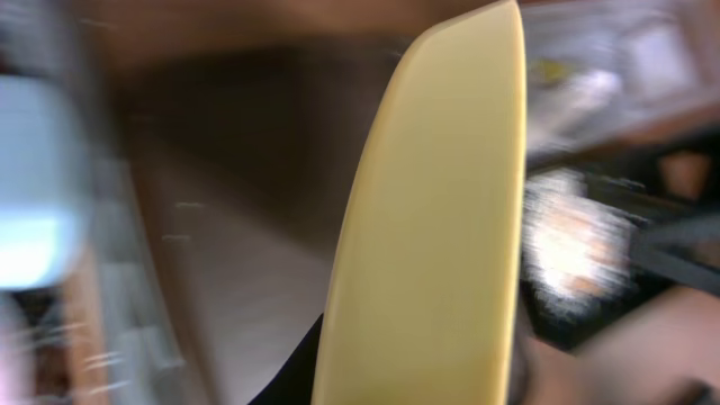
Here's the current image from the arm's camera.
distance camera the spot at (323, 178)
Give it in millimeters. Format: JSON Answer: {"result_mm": 335}
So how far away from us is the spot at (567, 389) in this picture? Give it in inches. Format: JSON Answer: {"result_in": 15.7}
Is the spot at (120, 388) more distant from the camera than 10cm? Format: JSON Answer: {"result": true}
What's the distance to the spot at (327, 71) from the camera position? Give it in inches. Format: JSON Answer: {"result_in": 13.9}
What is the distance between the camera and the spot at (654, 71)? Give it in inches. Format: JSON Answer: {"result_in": 19.8}
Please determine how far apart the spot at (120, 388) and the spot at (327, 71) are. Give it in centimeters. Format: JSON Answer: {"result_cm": 30.6}
